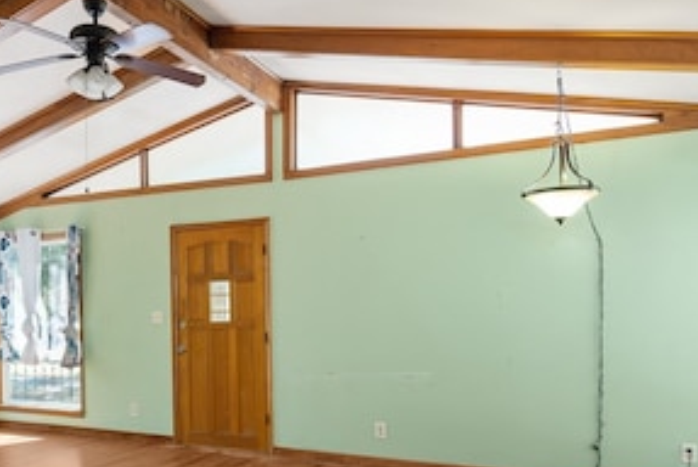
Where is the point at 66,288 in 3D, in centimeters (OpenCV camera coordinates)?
(-291, 55, 622)

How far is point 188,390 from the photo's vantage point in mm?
5781

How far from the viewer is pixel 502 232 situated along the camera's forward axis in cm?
507

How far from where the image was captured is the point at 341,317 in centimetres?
538

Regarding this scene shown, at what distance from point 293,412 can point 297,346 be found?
0.57 meters

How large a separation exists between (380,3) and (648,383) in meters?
3.02

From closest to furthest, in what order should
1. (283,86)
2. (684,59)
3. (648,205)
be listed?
(684,59)
(648,205)
(283,86)

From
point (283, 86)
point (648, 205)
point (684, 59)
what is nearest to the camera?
point (684, 59)

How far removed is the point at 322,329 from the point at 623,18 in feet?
9.85

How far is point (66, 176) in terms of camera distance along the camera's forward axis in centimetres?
635

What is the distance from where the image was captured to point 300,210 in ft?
18.4

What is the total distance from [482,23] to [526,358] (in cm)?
235

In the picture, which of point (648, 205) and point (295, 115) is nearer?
point (648, 205)

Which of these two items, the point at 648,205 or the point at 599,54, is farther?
the point at 648,205

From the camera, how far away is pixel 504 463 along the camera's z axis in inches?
192

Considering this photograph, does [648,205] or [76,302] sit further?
[76,302]

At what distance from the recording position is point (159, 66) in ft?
11.1

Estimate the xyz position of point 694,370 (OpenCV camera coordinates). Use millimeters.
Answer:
(2150, 922, 4624)

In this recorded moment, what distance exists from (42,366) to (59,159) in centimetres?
222

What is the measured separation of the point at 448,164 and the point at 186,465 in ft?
10.3

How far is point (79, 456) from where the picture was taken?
514cm

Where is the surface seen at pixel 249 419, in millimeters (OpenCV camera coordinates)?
(-906, 1658, 5554)

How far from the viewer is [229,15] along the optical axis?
4.19 m
